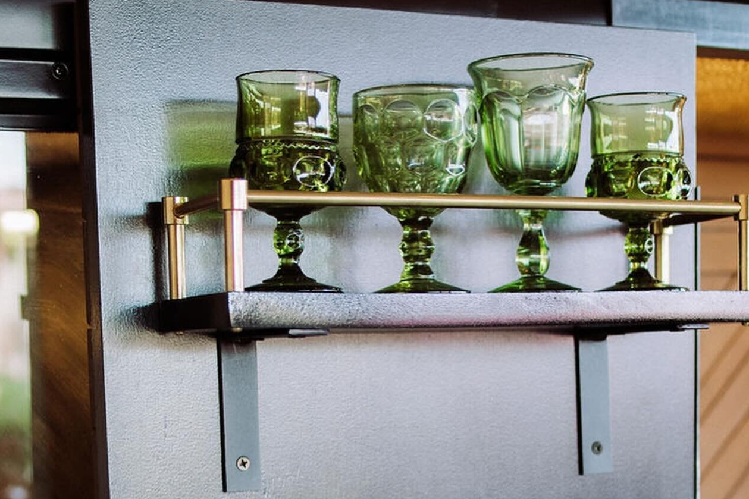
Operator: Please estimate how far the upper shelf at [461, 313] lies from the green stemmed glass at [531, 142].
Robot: I get 15 centimetres.
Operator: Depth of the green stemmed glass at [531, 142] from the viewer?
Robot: Roughly 142 centimetres from the viewpoint.
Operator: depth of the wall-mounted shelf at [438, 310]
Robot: Estimated at 135 centimetres.
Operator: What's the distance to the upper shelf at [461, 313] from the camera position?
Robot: The camera is 135 centimetres from the upper shelf at [461, 313].
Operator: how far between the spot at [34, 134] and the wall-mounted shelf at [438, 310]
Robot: About 32 centimetres, straight-line.
